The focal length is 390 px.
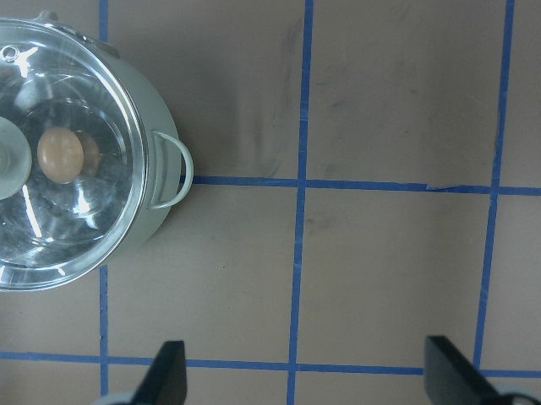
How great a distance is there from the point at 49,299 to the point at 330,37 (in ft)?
1.556

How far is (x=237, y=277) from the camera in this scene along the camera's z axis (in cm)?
49.0

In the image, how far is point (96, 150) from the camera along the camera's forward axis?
41.4 cm

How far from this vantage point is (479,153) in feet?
1.545

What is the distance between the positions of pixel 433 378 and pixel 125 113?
1.009 feet

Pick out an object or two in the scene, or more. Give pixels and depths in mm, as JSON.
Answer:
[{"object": "lidded pot", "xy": [139, 236], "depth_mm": 393}]

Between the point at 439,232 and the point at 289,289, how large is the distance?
0.651 feet

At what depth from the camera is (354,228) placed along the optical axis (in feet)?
1.581

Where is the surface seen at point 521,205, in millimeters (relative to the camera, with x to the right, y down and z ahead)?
(302, 7, 477)

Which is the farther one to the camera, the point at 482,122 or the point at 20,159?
the point at 482,122

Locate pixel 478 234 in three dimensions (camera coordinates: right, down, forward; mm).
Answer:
(250, 43, 482)

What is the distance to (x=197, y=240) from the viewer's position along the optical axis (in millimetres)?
485

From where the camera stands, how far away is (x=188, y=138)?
1.545ft

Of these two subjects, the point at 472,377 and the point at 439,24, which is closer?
the point at 472,377

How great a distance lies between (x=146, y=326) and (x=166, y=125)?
0.864 ft

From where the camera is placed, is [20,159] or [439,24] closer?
[20,159]

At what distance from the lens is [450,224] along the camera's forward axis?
48.0 centimetres

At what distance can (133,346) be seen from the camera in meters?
0.501
